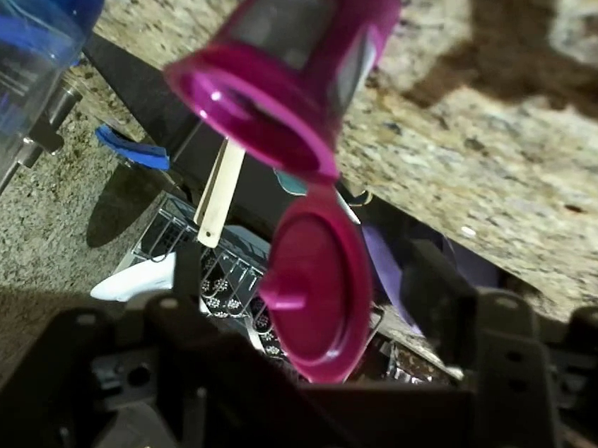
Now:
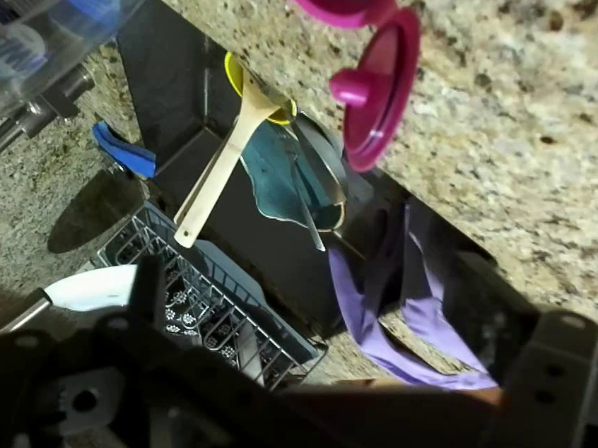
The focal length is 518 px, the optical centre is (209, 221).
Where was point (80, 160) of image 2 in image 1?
[97, 158]
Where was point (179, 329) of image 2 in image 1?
[227, 314]
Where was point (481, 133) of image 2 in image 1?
[488, 190]
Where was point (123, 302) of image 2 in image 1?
[169, 286]
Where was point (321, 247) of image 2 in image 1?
[356, 220]
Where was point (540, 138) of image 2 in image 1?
[564, 206]
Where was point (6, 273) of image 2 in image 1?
[53, 279]
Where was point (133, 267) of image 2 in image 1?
[172, 256]
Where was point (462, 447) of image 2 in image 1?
on the gripper
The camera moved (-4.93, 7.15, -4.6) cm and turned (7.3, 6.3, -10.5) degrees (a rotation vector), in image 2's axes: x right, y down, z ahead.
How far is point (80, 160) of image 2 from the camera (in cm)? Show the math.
Match in image 1: (97, 158)
Lens distortion: small
Corrected for the turn = (97, 158) rotated by (-7.3, -6.3, 10.5) degrees = (45, 198)
Shift in y = 198 - 160 = 38 px
Pixels from centre = 198 - 221 = -23 px
Depth = (focal length · move down - pixels from centre · move ahead) / shift = (518 · 7.15 - (-23) · (-4.6)) / 38 = (3703.7 - 105.8) / 38 = 3597.9 / 38 = 94.7 cm
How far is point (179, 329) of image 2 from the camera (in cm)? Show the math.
Match in image 1: (227, 314)
Lens distortion: small
Corrected for the turn = (227, 314) rotated by (-7.3, -6.3, 10.5) degrees = (146, 381)
Shift in y = 381 - 329 = 52 px
Pixels from centre = 381 - 221 = 160 px
Depth = (focal length · move down - pixels from centre · move ahead) / shift = (518 · 7.15 - 160 · (-4.6)) / 52 = (3703.7 - (-736)) / 52 = 4439.7 / 52 = 85.4 cm
